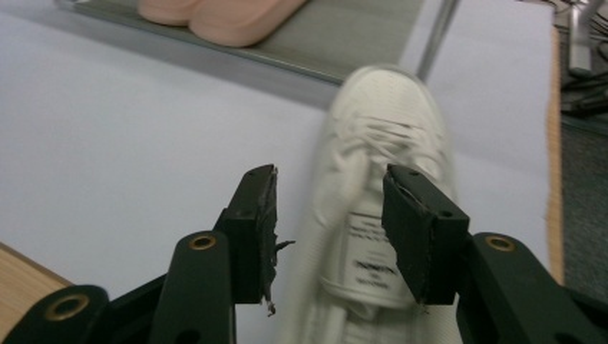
What is the depth value of the white sneaker at <373, 215> (m)? Just the number. Answer: 0.169
camera to pixel <119, 230> distance pls
Use m. Just the number. Answer: 0.244
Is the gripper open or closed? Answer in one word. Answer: Open
Please report the distance between the lens and pixel <222, 230>. Use m. Just the number. Answer: 0.074
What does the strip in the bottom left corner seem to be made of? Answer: Light wood
Checking: how far is pixel <169, 65> from my camera right now (m)? Just the number. Answer: 0.349
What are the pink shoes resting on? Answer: A grey shelf or rack
